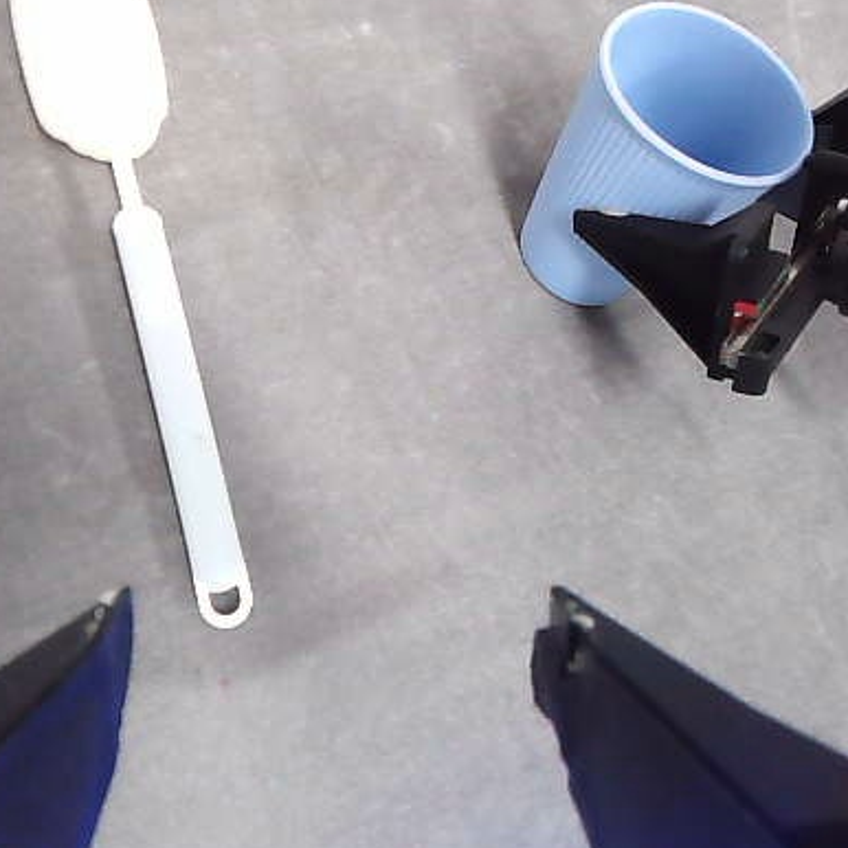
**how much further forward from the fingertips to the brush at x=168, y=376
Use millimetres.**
approx. 245mm

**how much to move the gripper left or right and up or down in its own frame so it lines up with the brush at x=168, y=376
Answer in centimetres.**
left 6.4cm, down 4.2cm

